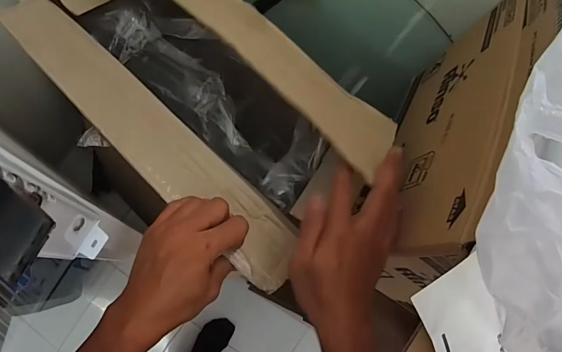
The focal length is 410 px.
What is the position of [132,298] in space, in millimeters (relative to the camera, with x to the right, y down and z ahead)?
(-133, 112, 340)

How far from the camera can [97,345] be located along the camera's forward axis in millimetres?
328

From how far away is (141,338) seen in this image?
0.338 m

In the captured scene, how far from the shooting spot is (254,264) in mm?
420

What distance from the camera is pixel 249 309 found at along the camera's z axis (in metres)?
1.360

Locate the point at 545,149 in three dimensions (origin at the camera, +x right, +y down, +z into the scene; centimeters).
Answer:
(14.7, -1.6, 18.7)

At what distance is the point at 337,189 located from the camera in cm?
40.6

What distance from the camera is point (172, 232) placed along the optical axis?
1.160 ft

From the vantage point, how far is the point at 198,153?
44.3cm

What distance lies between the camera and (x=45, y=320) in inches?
42.45

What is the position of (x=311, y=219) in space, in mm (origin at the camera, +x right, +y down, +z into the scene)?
(31, 42, 395)

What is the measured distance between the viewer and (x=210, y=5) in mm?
436
